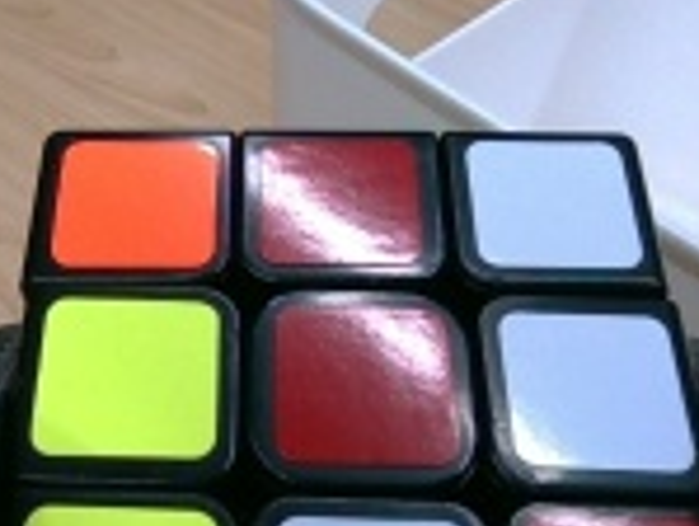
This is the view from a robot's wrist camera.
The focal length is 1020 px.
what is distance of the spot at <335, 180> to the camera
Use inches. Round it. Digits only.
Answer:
4
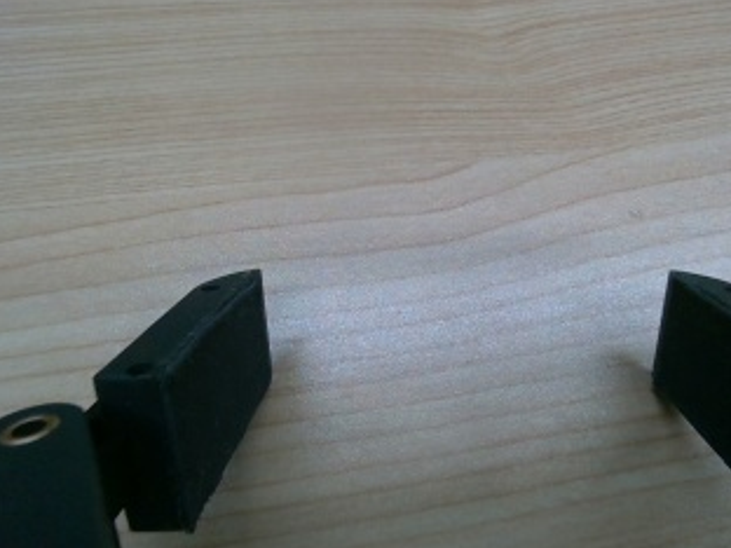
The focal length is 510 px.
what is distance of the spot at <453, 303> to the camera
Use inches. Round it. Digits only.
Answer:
5
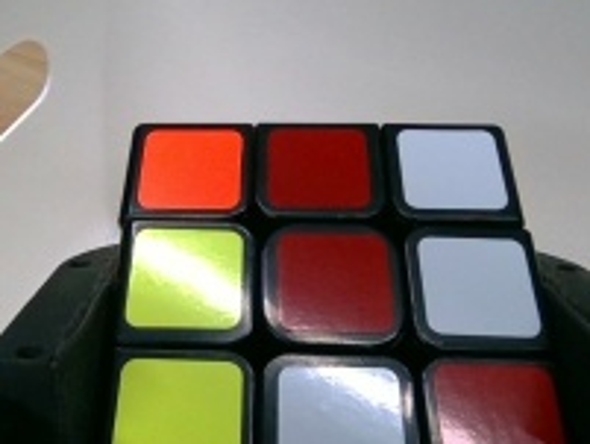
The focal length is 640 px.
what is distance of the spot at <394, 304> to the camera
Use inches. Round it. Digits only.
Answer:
3
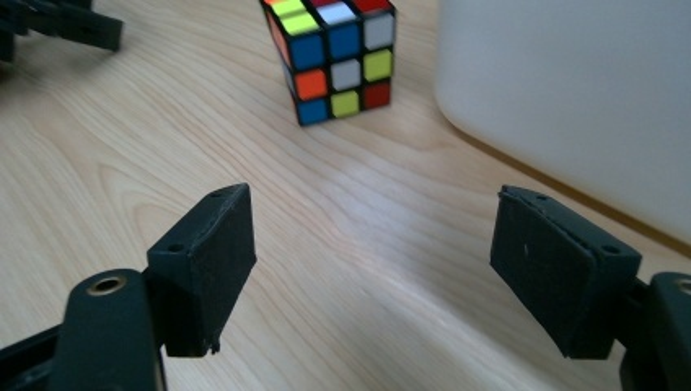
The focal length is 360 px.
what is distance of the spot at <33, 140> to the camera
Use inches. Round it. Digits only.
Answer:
9
